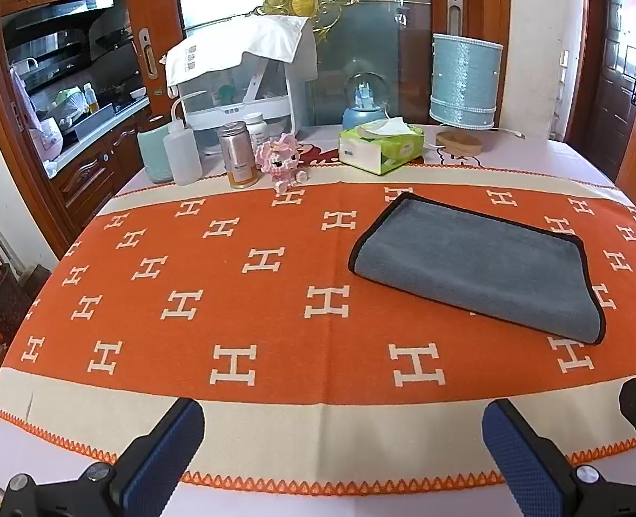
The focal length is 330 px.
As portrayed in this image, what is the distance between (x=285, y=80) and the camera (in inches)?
24.13

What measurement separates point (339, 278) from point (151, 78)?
816mm

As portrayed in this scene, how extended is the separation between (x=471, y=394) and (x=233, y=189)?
0.491 meters

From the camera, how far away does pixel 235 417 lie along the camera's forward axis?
0.261m

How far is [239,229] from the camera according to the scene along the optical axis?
18.63 inches

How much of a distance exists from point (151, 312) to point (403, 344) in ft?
0.968

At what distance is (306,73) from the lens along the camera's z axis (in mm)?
700

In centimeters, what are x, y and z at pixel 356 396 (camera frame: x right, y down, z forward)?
(3.2, 11.7, 26.5)

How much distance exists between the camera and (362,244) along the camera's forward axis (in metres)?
0.362

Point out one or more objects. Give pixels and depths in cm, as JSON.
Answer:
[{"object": "snow globe", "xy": [366, 103], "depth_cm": 64.5}, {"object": "pink toy", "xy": [282, 157], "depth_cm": 51.7}, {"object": "green tissue box", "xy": [382, 146], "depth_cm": 51.8}, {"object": "orange H-patterned tablecloth", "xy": [234, 287], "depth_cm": 38.4}, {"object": "blue lamp", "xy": [463, 84], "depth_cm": 51.5}, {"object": "covered white rack", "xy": [245, 81], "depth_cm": 62.7}]

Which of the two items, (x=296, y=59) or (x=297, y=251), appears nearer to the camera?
(x=297, y=251)

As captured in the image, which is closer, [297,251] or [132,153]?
[297,251]

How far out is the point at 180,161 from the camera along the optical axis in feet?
1.954

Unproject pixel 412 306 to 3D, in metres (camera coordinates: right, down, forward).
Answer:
(0.098, 0.049, 0.333)

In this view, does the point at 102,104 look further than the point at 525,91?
Yes

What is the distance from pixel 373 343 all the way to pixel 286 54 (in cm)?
54.4

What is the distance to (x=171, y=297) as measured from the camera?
384 mm

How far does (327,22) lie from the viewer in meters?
0.653
